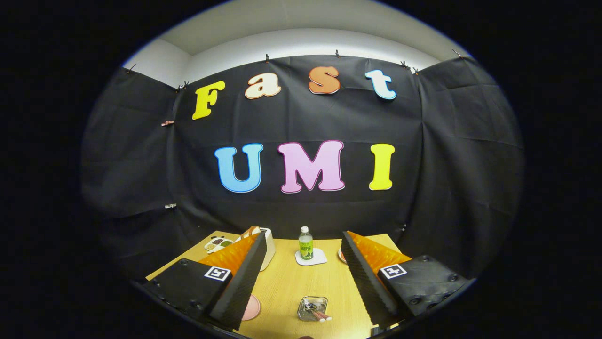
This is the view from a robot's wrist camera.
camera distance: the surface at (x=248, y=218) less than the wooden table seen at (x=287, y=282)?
no
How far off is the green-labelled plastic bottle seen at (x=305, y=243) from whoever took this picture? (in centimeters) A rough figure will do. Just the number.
60
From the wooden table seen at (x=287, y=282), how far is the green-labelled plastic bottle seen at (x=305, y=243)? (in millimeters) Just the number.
216
